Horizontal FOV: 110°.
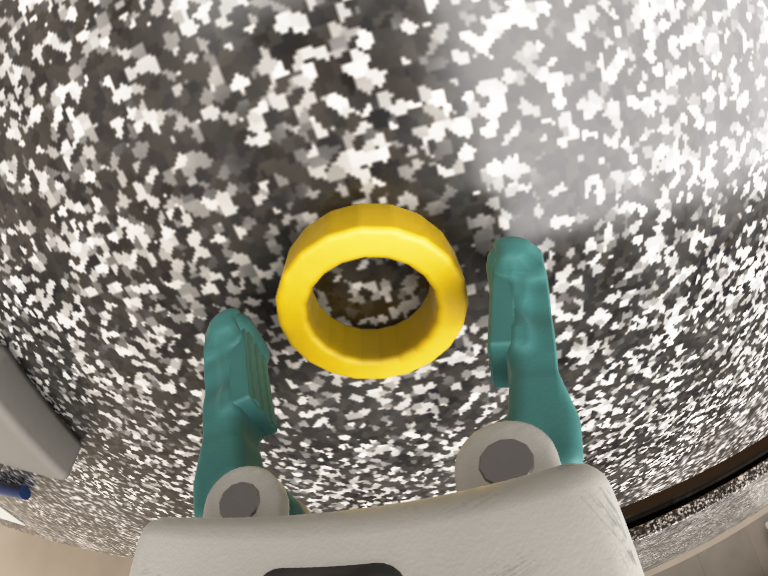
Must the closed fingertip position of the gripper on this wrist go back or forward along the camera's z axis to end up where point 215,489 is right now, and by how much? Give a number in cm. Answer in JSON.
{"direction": "back", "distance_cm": 5.4}

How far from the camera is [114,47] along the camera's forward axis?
0.081 meters

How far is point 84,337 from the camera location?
14.1 centimetres

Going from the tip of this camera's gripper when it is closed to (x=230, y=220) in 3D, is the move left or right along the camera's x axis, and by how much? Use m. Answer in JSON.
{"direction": "left", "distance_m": 0.043}

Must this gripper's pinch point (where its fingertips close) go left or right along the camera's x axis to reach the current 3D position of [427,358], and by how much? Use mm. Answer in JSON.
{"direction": "right", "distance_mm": 19}

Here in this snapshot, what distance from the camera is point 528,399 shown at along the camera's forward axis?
2.79 inches

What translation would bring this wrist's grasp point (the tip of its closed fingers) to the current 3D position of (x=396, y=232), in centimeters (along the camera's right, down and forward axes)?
(0.8, -1.8, -2.1)

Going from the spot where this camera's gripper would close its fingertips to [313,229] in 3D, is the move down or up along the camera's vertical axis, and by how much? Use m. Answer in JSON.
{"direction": "up", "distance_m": 0.021}

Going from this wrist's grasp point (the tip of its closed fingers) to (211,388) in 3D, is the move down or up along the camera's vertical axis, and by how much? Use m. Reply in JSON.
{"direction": "down", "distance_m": 0.023}

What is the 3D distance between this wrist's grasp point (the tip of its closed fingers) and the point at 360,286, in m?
0.012

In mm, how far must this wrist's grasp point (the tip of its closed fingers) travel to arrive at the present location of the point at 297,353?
44

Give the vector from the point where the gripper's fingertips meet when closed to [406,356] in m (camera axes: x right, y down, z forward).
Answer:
(0.012, 0.018, 0.005)

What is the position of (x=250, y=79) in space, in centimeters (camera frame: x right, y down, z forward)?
(-3.6, -5.6, 9.3)

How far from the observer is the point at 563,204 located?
11.8cm

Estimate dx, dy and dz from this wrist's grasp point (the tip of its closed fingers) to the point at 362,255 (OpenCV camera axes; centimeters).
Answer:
(-0.1, -1.3, -1.7)

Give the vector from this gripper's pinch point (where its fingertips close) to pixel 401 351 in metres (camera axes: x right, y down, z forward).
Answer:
(0.010, 0.017, 0.007)

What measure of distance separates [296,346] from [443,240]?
56 millimetres

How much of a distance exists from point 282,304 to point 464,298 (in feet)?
0.174

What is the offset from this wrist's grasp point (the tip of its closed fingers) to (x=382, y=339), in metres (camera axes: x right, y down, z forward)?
(0.004, 0.014, 0.014)

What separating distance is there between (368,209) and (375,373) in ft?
0.180
